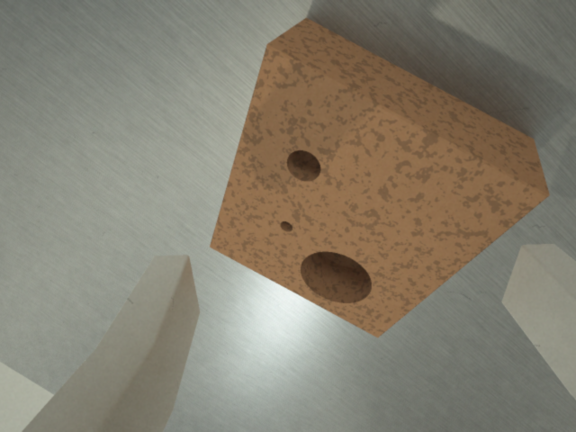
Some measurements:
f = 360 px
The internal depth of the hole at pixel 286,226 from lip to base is 0.004 m.
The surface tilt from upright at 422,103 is 0 degrees.
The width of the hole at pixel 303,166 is 0.011 m.
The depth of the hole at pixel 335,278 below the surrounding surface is 0.019 m.
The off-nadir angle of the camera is 45 degrees.
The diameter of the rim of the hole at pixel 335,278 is 0.027 m.
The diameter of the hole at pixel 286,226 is 0.005 m.
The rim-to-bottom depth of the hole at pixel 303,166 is 0.009 m.
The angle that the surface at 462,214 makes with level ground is 0 degrees.
